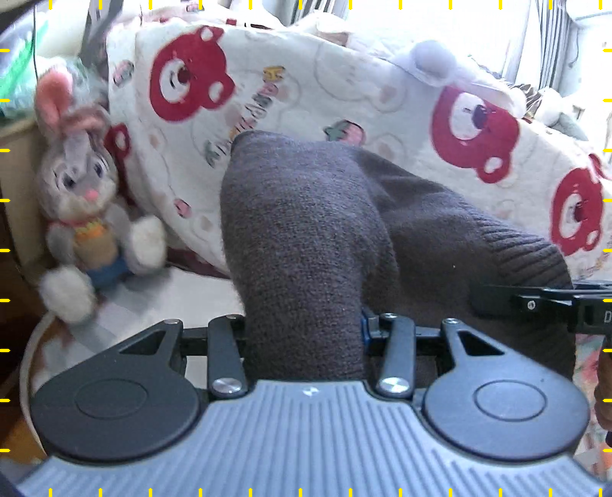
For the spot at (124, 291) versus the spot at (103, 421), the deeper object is the spot at (124, 291).
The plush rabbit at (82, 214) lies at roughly 41.5 centimetres from the camera.
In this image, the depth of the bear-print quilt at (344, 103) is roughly 50.1 centimetres.
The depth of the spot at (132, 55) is 50.2 centimetres.
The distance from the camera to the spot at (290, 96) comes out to 51.2 centimetres.
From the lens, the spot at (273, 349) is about 8.8 centimetres away.
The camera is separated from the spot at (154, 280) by 52.2 centimetres.
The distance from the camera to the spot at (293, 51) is 48.8 centimetres.
